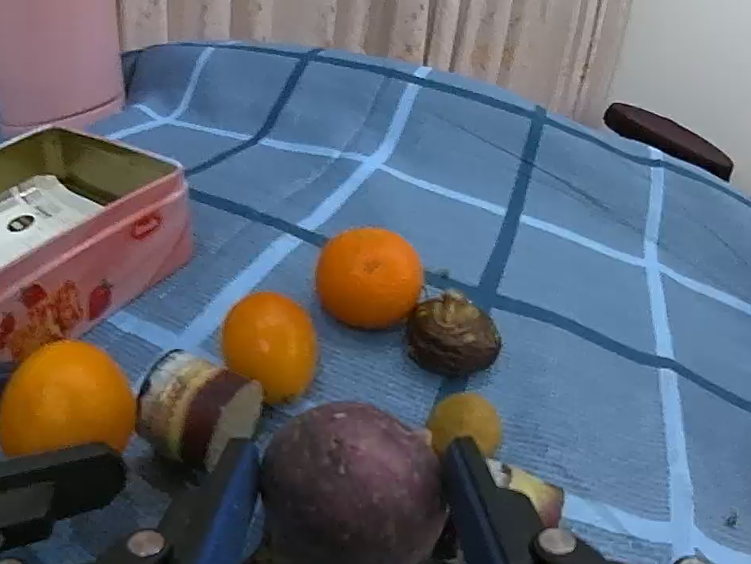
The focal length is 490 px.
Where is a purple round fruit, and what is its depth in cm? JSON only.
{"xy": [351, 484], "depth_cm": 10.2}
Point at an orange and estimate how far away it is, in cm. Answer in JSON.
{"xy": [69, 394], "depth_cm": 9.9}
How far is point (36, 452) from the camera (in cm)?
9.5
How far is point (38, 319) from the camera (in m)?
0.165
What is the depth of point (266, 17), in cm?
103.9
